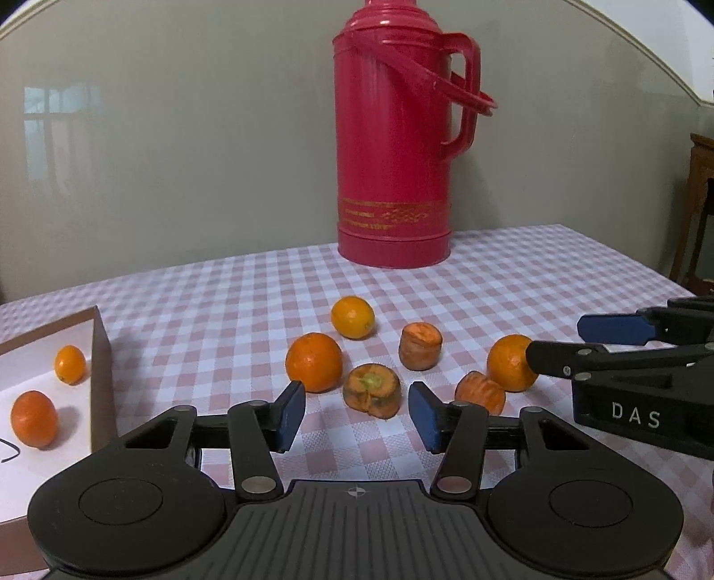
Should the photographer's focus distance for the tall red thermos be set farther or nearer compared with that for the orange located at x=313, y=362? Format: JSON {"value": "farther"}
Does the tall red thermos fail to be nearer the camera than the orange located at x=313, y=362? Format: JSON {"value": "yes"}
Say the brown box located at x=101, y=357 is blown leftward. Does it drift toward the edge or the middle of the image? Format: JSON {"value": "the edge"}
